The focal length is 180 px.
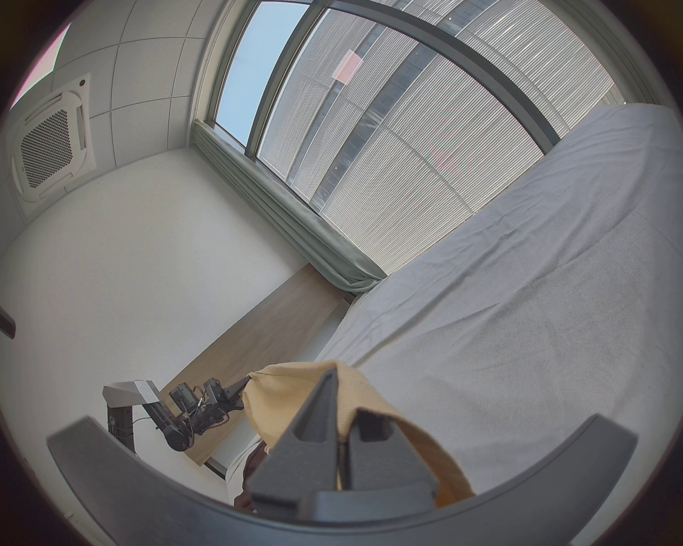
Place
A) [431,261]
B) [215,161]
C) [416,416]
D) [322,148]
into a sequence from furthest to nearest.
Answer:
[215,161]
[322,148]
[431,261]
[416,416]

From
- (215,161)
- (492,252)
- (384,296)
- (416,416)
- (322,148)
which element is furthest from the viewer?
(215,161)

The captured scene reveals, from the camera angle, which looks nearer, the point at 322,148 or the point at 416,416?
the point at 416,416

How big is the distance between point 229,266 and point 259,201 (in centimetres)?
58.5

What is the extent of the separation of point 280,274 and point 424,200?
3.609 ft

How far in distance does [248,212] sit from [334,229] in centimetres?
81.8

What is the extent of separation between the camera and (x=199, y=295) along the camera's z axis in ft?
3.121

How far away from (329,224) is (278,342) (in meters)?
0.886

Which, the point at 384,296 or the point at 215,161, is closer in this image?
the point at 384,296

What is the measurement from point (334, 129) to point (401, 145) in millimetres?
452

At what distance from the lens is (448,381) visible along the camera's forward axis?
0.274m

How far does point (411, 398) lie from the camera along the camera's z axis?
0.308 meters

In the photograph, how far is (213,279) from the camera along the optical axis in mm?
1045

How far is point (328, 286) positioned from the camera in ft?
4.664

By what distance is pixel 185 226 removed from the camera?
3.624 feet

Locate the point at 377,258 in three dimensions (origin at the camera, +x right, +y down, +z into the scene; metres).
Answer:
(0.267, -0.106, 1.349)

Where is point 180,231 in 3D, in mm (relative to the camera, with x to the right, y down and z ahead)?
(-1185, -304, 1066)

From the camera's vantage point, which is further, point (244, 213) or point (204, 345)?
point (244, 213)

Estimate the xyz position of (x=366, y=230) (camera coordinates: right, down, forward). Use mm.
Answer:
(175, -299, 1284)

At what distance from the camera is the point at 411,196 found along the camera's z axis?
1.026m

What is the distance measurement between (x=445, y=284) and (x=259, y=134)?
1.780m

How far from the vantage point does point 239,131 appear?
1.395 meters

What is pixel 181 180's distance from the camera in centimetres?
127.1
